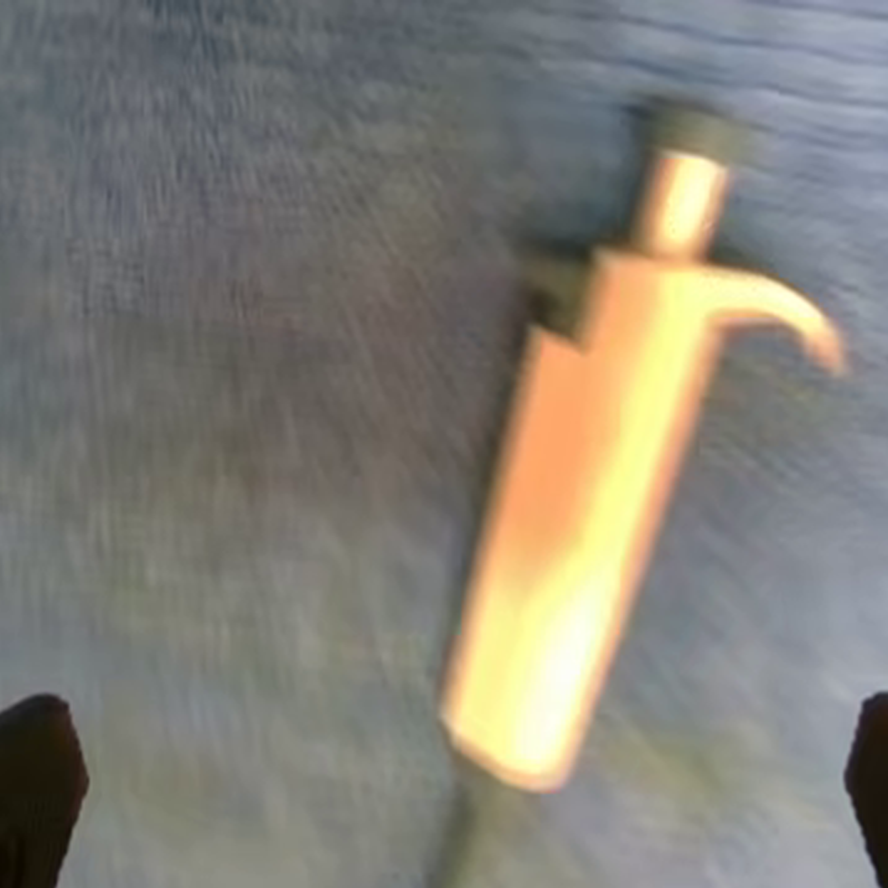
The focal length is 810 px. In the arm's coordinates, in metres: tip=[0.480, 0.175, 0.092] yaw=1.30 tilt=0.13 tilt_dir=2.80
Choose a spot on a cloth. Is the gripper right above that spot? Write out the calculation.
Cloth: pixel (164, 373)
Going straight down, the gripper lands at: (467, 474)
Offset right in the image: about -0.068 m
Offset up in the image: about 0.023 m
Image right, in the arm's axes = (cos(yaw), sin(yaw)) = (cos(1.30), sin(1.30)) = (0.267, 0.964)
Image up, in the arm's axes = (-sin(yaw), cos(yaw)) = (-0.964, 0.267)
Move = offset right * image right + offset up * image up = -0.068 * (0.267, 0.964) + 0.023 * (-0.964, 0.267) = (-0.040, -0.059) m
New position = tip + move = (0.480, 0.175) + (-0.040, -0.059) = (0.440, 0.116) m
Distance to move = sqrt((-0.040)^2 + (-0.059)^2) = 0.071 m
Lined up (within 0.02 m)? 0.071 >= 0.02, so no
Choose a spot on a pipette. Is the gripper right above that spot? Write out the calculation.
Pipette: pixel (599, 537)
Going straight down, the gripper lands at: (467, 474)
Offset right in the image: about 0.028 m
Offset up in the image: about -0.006 m
Image right, in the arm's axes = (cos(yaw), sin(yaw)) = (cos(1.30), sin(1.30)) = (0.267, 0.964)
Image up, in the arm's axes = (-sin(yaw), cos(yaw)) = (-0.964, 0.267)
Move = offset right * image right + offset up * image up = 0.028 * (0.267, 0.964) + (-0.006) * (-0.964, 0.267) = (0.013, 0.025) m
New position = tip + move = (0.480, 0.175) + (0.013, 0.025) = (0.493, 0.200) m
Distance to move = sqrt(0.013^2 + 0.025^2) = 0.028 m
Lined up (within 0.02 m)? 0.028 >= 0.02, so no
